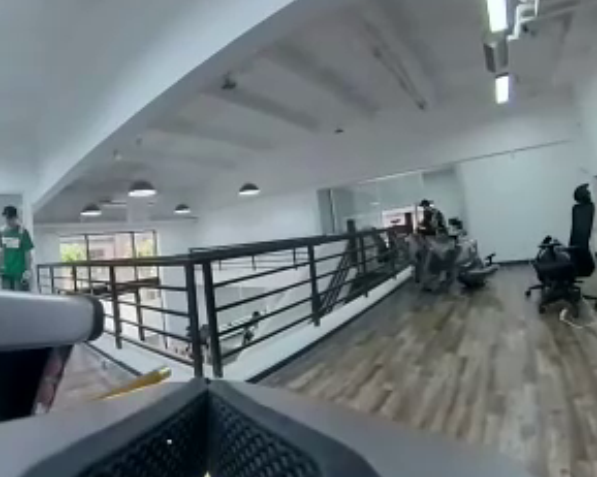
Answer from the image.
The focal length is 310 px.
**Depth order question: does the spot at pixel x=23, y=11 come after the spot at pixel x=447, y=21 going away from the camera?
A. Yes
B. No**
B. No

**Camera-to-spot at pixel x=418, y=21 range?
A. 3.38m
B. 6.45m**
A. 3.38m

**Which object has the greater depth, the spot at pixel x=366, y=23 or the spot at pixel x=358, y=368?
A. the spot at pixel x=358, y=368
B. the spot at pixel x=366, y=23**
B. the spot at pixel x=366, y=23

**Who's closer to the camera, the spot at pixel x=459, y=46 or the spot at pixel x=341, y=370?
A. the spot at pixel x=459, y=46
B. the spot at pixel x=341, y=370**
B. the spot at pixel x=341, y=370

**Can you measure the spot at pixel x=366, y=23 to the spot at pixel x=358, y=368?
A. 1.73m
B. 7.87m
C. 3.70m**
C. 3.70m

